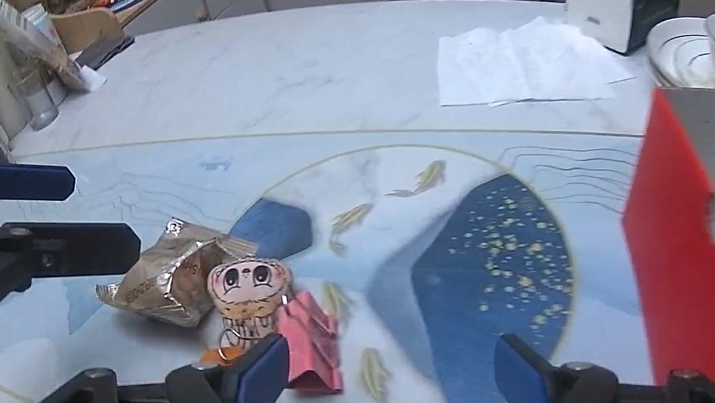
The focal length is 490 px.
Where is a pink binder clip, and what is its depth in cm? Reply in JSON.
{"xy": [309, 346], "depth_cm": 24.9}
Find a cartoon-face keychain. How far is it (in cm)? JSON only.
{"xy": [248, 290], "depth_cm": 27.8}
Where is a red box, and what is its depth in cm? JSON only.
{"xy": [702, 280], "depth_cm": 18.7}
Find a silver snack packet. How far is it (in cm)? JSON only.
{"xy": [171, 275], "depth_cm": 27.5}
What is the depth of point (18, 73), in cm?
51.7
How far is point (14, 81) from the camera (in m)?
0.51
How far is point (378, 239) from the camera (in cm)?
33.6
